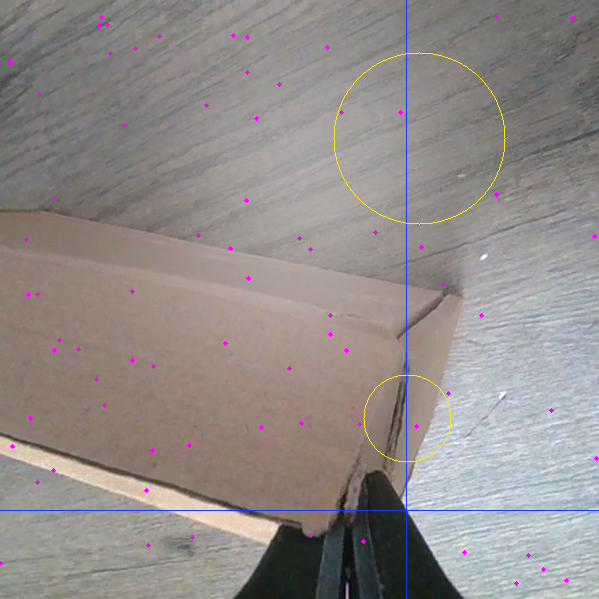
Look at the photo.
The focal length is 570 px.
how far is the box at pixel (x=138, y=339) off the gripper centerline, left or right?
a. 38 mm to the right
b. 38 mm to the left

b

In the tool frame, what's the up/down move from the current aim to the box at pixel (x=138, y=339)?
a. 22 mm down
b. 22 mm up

b

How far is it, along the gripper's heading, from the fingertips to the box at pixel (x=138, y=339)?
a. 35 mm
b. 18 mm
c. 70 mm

b

